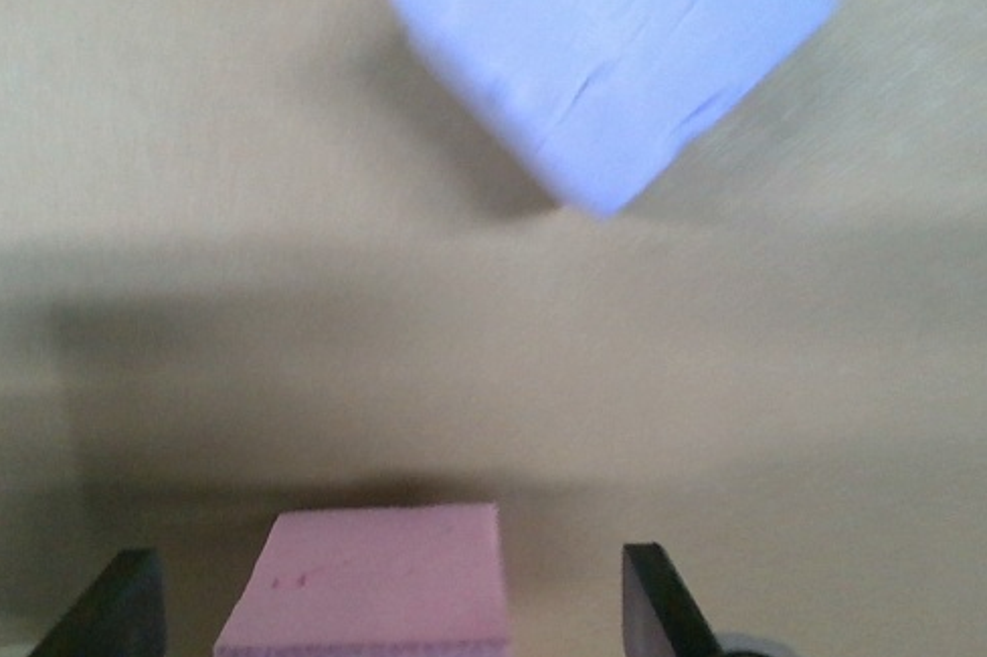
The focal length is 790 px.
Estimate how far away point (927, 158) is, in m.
0.20
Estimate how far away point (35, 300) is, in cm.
21.5
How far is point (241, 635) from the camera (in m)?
0.16
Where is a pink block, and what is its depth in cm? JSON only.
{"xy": [363, 641], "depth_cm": 15.2}
